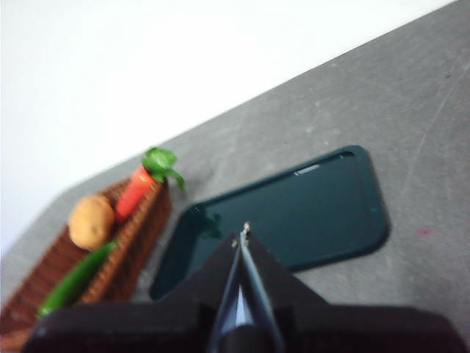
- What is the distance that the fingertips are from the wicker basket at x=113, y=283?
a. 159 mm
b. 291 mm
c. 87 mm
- b. 291 mm
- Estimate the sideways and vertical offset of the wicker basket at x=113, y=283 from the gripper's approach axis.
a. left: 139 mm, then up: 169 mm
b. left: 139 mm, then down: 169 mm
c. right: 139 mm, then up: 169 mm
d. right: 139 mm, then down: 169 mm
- b. left: 139 mm, then down: 169 mm
